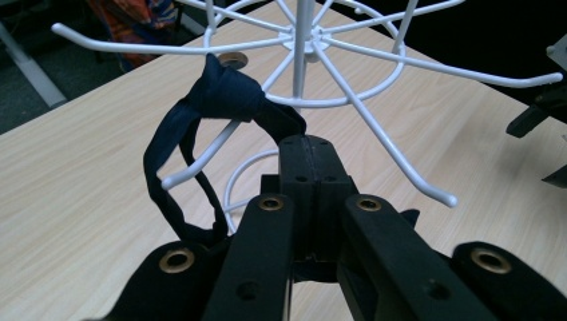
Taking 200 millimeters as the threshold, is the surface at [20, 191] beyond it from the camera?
Yes
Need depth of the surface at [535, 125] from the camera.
337 millimeters
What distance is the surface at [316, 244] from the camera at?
90 millimeters
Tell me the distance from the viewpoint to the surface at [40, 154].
336 millimeters
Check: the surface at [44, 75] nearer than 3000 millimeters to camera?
Yes
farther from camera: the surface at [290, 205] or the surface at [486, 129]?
The surface at [486, 129]
